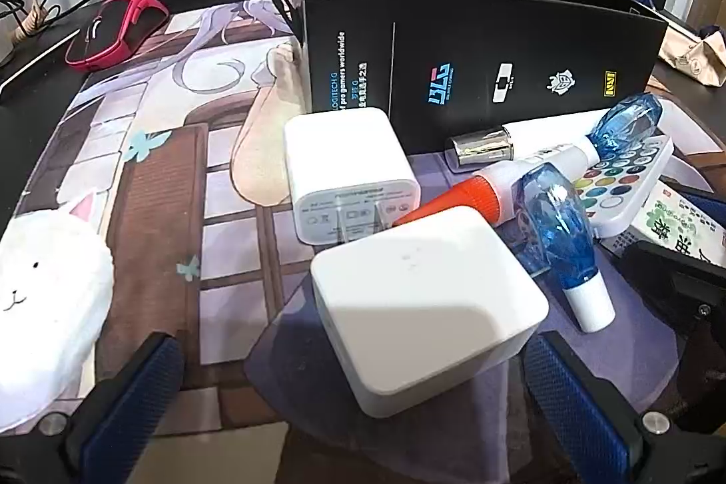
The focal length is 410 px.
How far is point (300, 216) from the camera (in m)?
0.13
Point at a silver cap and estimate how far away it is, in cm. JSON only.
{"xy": [477, 148], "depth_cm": 15.8}
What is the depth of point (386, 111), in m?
0.16
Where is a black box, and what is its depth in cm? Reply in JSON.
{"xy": [458, 40], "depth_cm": 13.8}
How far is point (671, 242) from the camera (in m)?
0.12
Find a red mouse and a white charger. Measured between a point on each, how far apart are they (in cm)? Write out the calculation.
Red mouse: at (129, 16), depth ~ 24.7 cm
White charger: at (351, 178), depth ~ 12.8 cm
Gap across the image ~ 21.8 cm
Depth gap = 24.7 - 12.8 = 11.9 cm
Straight-line distance = sqrt(gap across the image**2 + depth gap**2) = sqrt(21.8**2 + 11.9**2) = 24.8 cm
